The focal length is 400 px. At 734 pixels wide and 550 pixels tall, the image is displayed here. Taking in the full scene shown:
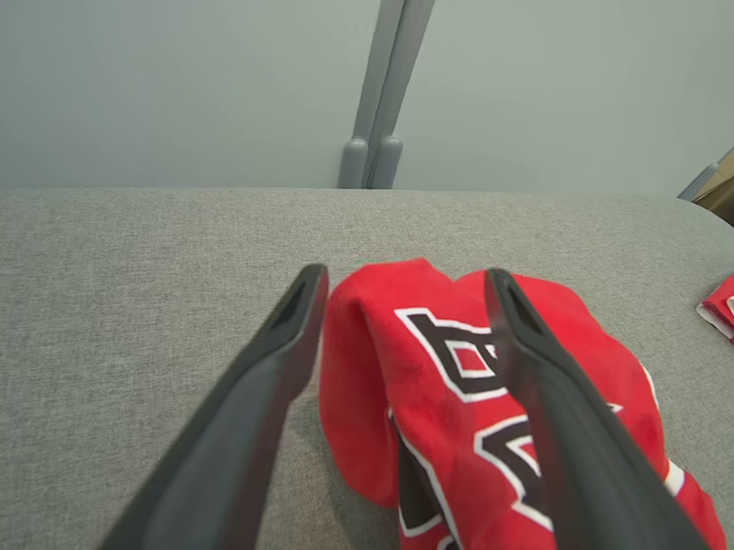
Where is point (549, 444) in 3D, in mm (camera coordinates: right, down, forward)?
(33, 31, 70)

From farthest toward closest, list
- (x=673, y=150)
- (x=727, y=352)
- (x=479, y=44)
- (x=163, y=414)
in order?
(x=673, y=150) > (x=479, y=44) > (x=727, y=352) > (x=163, y=414)

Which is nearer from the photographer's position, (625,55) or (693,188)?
(625,55)

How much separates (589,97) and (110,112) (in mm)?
672

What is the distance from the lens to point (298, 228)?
0.871ft

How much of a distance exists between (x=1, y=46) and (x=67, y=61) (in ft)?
0.147

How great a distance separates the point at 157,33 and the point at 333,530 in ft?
1.345

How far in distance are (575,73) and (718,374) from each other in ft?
1.609

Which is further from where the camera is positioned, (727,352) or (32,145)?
(32,145)

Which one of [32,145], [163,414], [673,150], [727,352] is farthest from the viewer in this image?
[673,150]

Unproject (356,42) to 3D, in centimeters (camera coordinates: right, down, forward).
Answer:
(-1.2, -26.2, 43.4)

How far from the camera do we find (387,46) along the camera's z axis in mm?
460

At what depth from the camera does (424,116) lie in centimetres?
56.3

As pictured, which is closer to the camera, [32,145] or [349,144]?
[32,145]

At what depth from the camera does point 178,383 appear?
0.185 m

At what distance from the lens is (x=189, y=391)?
18.4 cm

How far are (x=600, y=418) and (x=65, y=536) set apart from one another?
0.180 meters

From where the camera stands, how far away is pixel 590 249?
330mm

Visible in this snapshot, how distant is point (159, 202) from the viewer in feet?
0.836

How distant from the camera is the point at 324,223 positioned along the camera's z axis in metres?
0.275

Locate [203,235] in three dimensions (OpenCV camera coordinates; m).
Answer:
(-0.099, -0.024, 0.244)

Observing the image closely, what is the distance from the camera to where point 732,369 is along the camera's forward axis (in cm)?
27.6

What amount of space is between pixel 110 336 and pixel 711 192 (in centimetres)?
132.5
